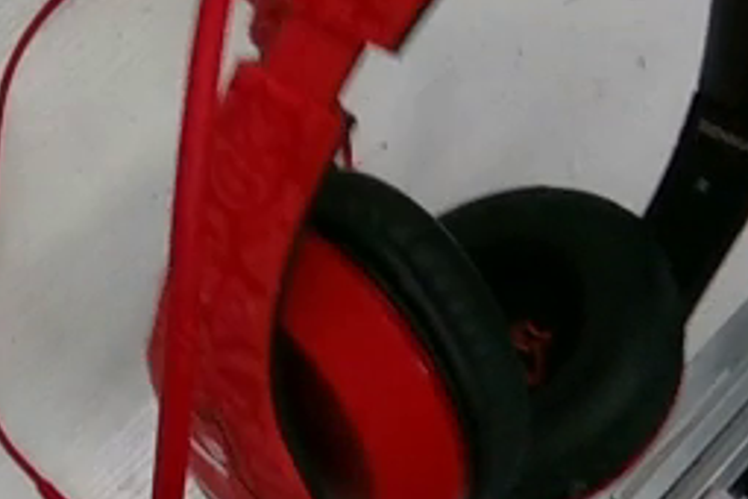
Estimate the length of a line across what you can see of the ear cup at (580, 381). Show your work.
True size ≈ 7.9 cm
Edge pixels: (552, 187), (597, 489)
Size in pixels = sqrt((597 - 552)^2 + (489 - 187)^2) = 305 px
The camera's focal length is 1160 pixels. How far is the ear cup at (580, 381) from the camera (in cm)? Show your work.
Depth = focal length * true size / size in pixels = 1160 * 7.9 / 305 = 30.0 cm
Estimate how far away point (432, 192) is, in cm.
43.4
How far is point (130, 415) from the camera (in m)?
0.41
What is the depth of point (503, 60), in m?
0.44
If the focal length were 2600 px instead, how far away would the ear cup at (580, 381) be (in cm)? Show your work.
Depth = focal length * true size / size in pixels = 2600 * 7.9 / 305 = 67.3 cm
